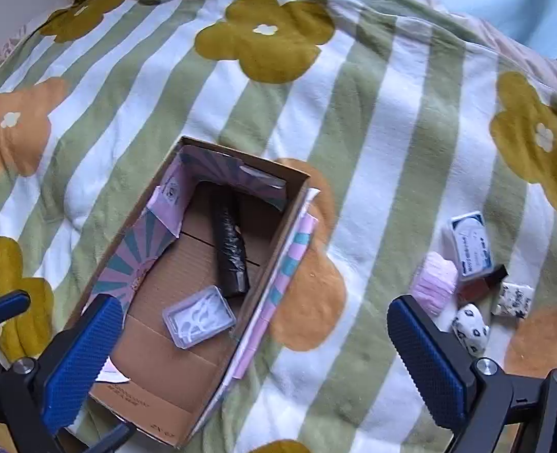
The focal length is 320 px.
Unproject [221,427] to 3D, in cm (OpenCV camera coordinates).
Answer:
(-6.2, 24.0, 31.4)

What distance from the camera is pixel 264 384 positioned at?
346 millimetres

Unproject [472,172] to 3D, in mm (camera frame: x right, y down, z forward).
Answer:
(283, -72, 388)

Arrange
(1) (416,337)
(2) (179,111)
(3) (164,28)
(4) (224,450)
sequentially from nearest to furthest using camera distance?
(1) (416,337)
(4) (224,450)
(2) (179,111)
(3) (164,28)

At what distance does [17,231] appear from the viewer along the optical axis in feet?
1.335

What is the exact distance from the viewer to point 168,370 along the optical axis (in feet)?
1.120

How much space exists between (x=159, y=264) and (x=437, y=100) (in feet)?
1.599

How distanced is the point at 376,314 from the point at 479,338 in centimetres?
15.0

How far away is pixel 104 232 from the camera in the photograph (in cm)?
40.3

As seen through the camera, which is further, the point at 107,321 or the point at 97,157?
the point at 97,157

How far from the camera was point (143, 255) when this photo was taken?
0.358m

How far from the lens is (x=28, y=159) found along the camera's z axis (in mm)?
415

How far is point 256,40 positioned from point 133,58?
240 millimetres

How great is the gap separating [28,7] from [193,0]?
0.503 metres

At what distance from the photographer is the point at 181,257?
39.6cm

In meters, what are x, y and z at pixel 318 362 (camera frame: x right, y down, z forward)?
(0.050, 0.165, 0.353)

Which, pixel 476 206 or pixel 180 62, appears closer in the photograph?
pixel 476 206

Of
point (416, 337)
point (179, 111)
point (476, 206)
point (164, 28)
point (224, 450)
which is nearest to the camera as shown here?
point (416, 337)

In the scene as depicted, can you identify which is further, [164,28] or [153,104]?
[164,28]

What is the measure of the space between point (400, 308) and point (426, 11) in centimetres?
62.5

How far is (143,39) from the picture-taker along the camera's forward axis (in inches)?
20.80

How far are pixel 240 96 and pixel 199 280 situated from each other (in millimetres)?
283

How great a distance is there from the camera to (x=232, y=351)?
0.270 m
